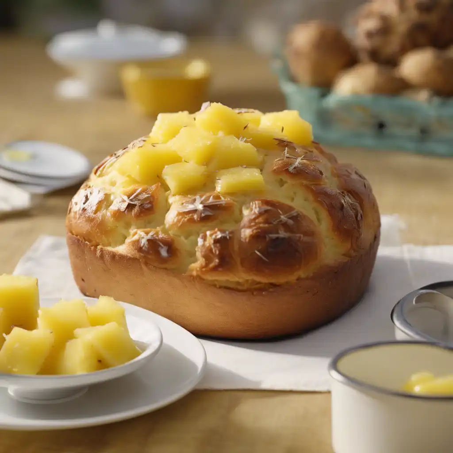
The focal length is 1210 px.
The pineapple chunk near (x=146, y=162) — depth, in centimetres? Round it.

86cm

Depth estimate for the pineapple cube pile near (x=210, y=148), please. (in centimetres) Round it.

85cm

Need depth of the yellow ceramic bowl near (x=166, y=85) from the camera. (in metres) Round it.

1.41m

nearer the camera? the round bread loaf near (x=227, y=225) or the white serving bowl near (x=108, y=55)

the round bread loaf

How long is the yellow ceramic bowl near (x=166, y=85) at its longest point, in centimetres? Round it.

10cm

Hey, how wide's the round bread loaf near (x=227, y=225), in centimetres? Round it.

22cm

